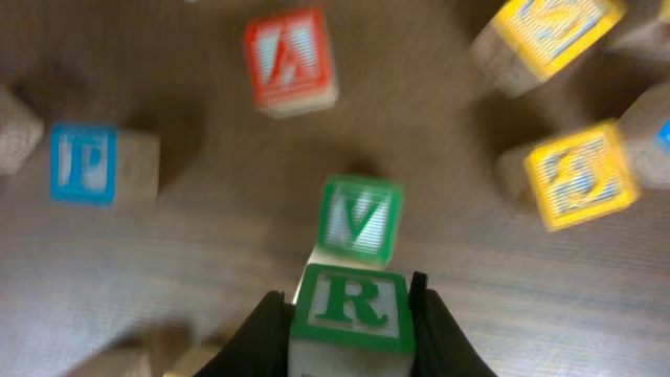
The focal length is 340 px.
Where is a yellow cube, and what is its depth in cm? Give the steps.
Pixel: (584, 187)
Edges: (567, 136), (594, 217)
Apparent size = √((594 − 567)² + (217 − 136)²) = 85 px
Actual size ≈ 3.1 cm
Depth = focal length × actual size ÷ apparent size = 340 × 3.1 ÷ 85 = 12.4 cm
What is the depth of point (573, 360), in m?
0.156
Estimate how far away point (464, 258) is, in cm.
15.9
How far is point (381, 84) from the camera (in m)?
0.158
